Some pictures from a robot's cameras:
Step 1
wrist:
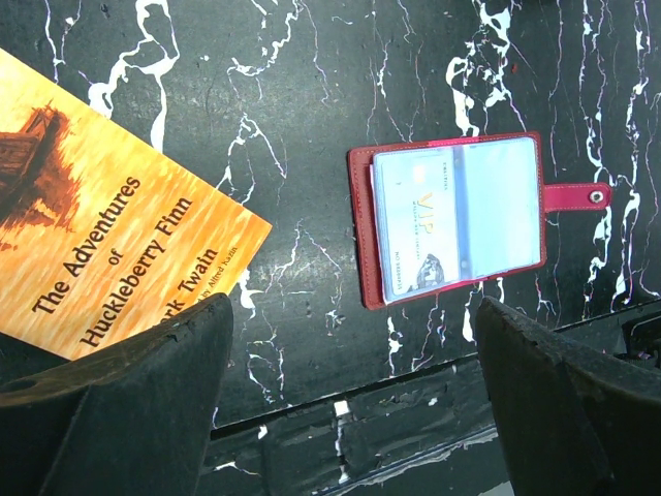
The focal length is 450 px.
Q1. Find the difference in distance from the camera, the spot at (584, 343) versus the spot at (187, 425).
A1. About 276 mm.

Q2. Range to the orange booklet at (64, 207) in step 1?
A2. About 208 mm.

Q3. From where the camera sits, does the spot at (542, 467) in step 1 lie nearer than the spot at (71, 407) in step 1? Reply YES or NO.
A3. NO.

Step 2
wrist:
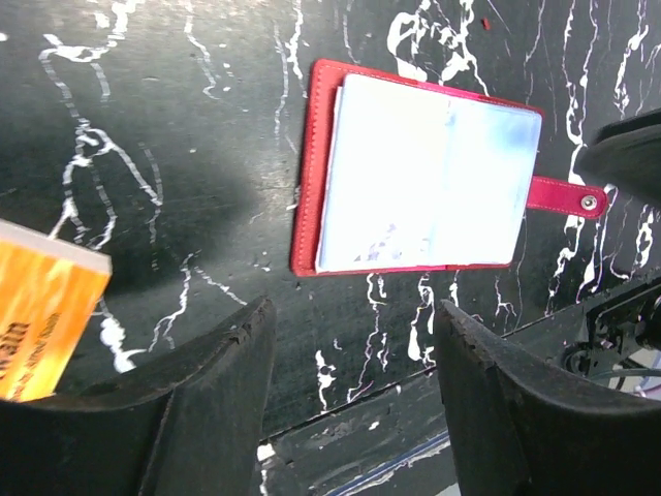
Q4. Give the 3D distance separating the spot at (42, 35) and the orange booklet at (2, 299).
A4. About 92 mm.

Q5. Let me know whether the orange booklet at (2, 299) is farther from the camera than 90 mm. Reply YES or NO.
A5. YES.

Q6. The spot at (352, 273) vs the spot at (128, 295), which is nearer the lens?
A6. The spot at (128, 295).

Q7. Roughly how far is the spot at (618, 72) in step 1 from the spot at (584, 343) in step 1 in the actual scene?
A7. About 236 mm.

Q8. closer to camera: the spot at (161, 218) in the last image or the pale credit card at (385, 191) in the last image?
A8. The spot at (161, 218) in the last image.

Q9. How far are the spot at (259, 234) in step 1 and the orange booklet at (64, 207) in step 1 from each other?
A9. About 89 mm.

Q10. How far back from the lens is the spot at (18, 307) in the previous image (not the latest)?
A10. About 206 mm.

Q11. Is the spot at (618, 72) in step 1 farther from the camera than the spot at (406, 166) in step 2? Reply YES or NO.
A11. YES.

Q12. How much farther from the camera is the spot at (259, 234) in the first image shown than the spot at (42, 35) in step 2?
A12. 79 mm.

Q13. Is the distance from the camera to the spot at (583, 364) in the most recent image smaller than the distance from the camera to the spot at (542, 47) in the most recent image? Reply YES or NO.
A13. NO.

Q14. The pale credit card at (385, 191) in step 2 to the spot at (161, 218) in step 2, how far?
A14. About 107 mm.

